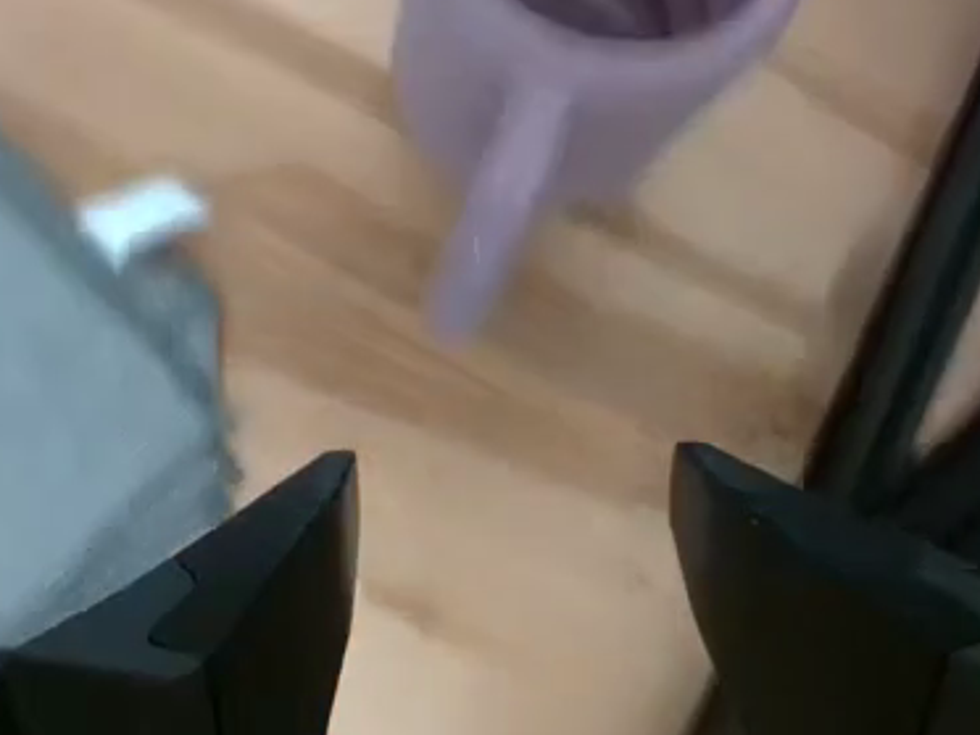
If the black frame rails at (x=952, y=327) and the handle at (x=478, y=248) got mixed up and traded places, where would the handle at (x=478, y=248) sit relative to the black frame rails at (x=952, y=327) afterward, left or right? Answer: Right.
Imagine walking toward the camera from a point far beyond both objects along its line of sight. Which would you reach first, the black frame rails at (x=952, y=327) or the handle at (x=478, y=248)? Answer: The black frame rails.
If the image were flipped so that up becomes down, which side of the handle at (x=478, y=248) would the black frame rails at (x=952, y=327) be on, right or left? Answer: Right.
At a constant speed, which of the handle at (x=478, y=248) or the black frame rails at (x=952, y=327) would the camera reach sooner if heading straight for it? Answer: The handle.
